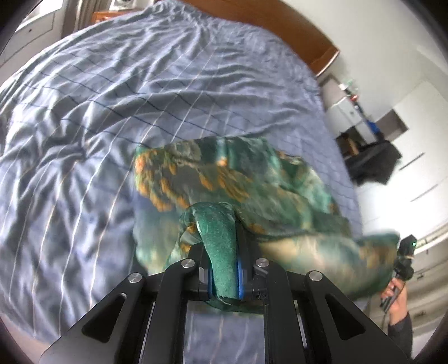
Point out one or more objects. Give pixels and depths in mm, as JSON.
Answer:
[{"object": "bed", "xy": [112, 98], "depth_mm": 262}]

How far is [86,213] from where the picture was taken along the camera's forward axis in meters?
0.186

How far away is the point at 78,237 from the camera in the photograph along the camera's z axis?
6.52 inches

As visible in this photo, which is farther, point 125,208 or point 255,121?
point 255,121

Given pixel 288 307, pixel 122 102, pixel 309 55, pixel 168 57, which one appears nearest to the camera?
pixel 288 307

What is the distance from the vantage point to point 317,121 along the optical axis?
88.3cm

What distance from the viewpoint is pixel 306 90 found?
109.0 centimetres

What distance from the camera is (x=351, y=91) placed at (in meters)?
1.476

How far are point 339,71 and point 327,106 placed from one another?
57.8 cm

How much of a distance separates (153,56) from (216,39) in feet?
2.137

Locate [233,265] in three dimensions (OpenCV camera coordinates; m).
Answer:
(0.005, 0.040, 0.082)

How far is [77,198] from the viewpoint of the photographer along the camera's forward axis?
7.32 inches

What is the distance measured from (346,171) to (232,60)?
2.667 feet

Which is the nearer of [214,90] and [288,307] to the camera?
[288,307]

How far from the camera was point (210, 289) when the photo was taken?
71 mm

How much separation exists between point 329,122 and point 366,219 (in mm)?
1412

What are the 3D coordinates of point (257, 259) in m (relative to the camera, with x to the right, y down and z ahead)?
(0.018, 0.037, 0.084)

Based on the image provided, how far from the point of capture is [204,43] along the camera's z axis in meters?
0.655
